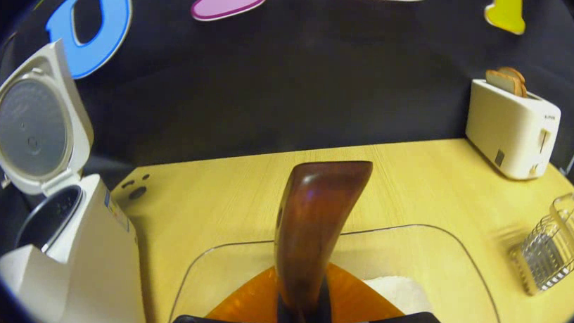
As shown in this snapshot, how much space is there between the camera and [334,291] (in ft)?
0.312

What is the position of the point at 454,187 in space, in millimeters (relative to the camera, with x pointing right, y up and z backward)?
(275, -47, -296)

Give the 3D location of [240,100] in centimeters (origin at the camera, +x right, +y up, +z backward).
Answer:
(-8.2, 12.0, -37.7)

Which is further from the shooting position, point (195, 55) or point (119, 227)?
point (195, 55)

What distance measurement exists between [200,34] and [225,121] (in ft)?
0.632

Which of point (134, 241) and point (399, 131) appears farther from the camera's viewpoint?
point (399, 131)

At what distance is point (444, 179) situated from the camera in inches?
12.55

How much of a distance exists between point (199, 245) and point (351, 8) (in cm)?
45.4

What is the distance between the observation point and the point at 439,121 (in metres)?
0.386

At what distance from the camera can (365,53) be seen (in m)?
0.301

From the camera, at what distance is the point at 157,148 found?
0.476 meters

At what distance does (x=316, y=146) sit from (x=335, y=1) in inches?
12.27

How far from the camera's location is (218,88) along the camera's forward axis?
1.161 ft

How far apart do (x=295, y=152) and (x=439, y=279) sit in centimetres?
38.1

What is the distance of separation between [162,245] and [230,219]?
0.430 feet

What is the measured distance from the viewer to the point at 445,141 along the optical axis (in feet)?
1.370

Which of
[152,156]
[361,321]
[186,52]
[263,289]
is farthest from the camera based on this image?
[152,156]

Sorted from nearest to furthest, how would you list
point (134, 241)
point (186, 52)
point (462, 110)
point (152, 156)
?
point (134, 241) < point (186, 52) < point (462, 110) < point (152, 156)

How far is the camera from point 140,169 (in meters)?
0.577

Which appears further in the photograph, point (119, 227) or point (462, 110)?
point (462, 110)

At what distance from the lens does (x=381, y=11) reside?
0.788 ft

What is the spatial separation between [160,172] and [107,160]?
0.616 feet

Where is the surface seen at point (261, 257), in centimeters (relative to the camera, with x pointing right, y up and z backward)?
(-3.4, -14.2, -26.9)
